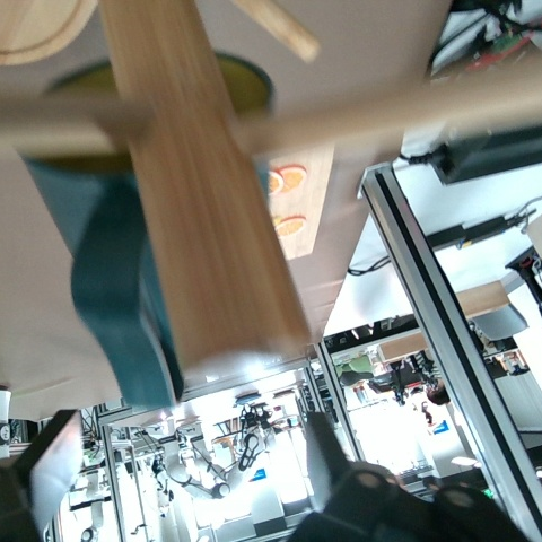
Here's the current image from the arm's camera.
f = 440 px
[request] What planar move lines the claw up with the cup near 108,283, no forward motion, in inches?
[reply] 0.7 inches left and 2.5 inches up, then it's aligned.
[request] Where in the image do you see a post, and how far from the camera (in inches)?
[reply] 206,203, 3.1 inches
